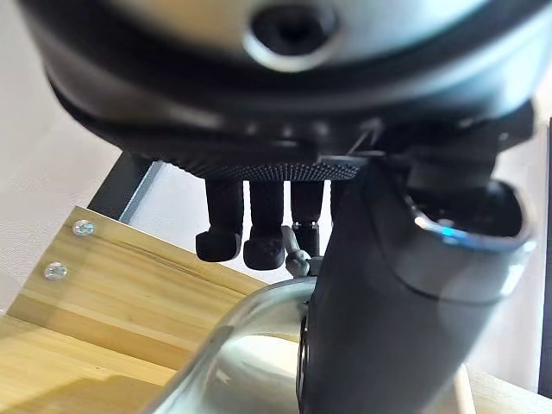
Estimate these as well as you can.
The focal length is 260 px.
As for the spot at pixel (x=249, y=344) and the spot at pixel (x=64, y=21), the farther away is the spot at pixel (x=249, y=344).
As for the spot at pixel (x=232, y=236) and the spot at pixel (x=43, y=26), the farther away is the spot at pixel (x=232, y=236).
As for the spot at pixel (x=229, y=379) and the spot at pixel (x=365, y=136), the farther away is the spot at pixel (x=229, y=379).
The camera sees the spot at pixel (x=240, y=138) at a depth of fifty-two millimetres.
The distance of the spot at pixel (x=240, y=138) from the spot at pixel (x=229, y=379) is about one hundred fifteen millimetres.
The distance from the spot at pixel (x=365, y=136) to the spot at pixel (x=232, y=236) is ninety-three millimetres.
